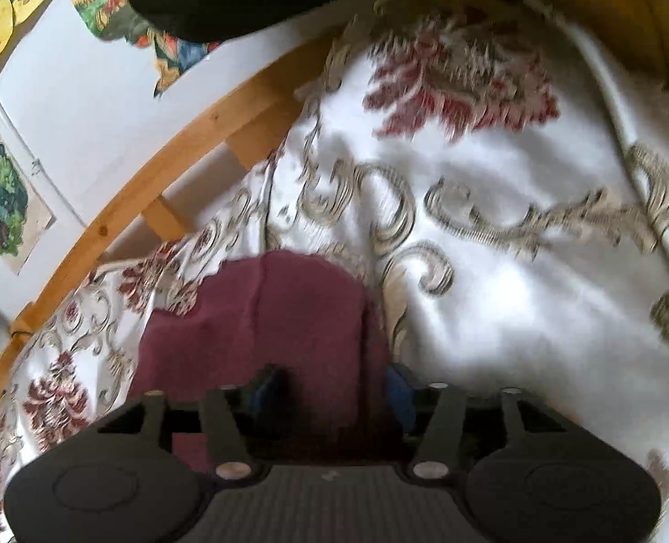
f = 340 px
In this photo, of the spot at pixel (193, 281) and the spot at pixel (70, 255), the one closer to the camera is the spot at pixel (193, 281).
The spot at pixel (221, 428) has a depth from the camera of 7 centimetres.
Comparing the spot at pixel (400, 45) with the spot at pixel (201, 186), the object at greater depth is the spot at pixel (201, 186).
Between the spot at pixel (531, 256) and the spot at pixel (301, 88), the one closer to the camera is the spot at pixel (531, 256).
